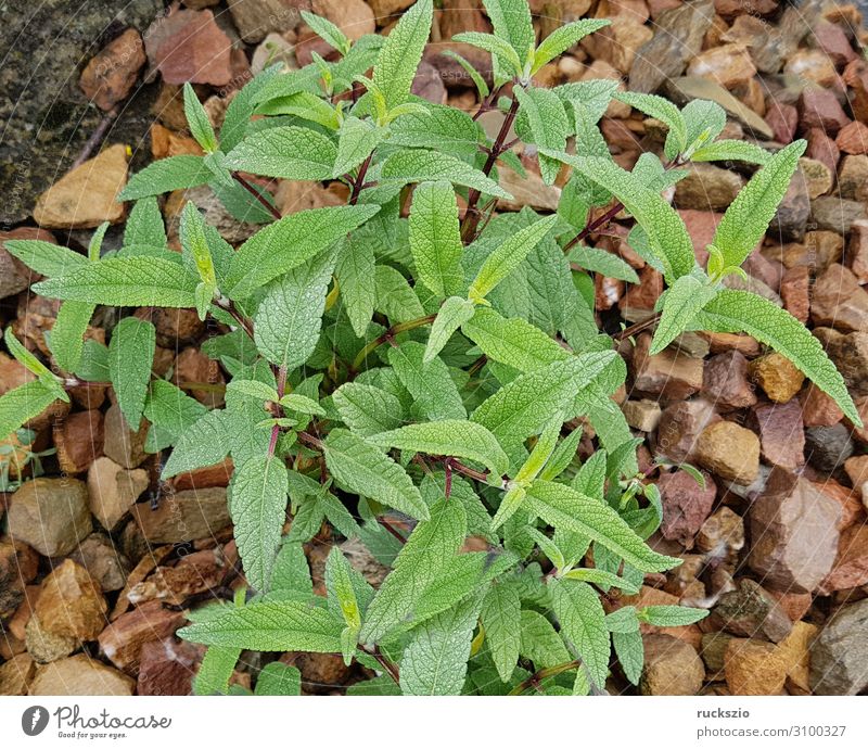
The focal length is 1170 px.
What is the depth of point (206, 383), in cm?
53.9
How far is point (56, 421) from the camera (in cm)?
54.5
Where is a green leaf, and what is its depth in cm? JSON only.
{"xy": [778, 339], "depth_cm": 41.7}
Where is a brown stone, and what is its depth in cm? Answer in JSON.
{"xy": [793, 533], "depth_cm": 54.9}
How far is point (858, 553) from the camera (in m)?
0.55
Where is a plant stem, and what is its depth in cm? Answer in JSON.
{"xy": [486, 170], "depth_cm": 47.6}
